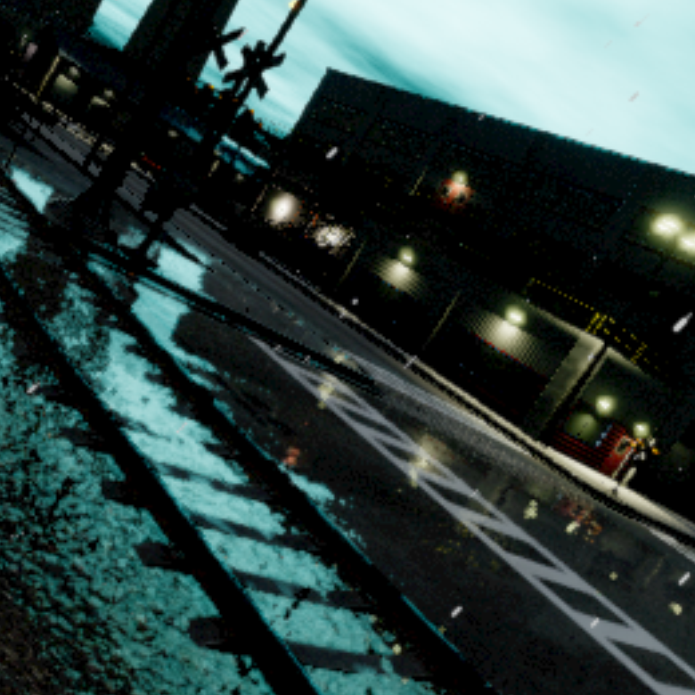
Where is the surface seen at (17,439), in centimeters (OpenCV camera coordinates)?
(-247, 69, 613)

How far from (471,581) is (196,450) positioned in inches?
165

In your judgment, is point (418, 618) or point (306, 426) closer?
point (418, 618)

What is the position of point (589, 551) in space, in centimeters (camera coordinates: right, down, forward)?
(493, 427, 1843)

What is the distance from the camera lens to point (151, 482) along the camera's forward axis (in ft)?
20.6

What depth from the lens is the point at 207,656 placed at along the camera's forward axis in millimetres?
4786

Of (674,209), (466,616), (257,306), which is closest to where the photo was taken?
(466,616)

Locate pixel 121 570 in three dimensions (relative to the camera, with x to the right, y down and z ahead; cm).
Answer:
(-140, 138, 513)

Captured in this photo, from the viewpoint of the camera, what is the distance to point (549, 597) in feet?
40.3

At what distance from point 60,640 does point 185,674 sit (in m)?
0.70

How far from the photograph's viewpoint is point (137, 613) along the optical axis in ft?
15.8

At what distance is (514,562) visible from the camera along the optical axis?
1309cm

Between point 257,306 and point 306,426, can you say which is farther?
point 257,306

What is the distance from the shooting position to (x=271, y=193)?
70208mm

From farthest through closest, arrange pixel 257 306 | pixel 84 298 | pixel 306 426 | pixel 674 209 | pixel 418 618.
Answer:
1. pixel 674 209
2. pixel 257 306
3. pixel 306 426
4. pixel 84 298
5. pixel 418 618

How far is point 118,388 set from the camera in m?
8.72

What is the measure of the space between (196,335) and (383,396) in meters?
8.55

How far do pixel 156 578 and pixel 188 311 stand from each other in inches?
484

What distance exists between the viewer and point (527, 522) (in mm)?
17328

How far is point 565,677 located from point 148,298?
1005cm

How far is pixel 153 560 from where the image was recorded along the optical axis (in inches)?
215

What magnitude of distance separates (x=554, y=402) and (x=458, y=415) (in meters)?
7.86
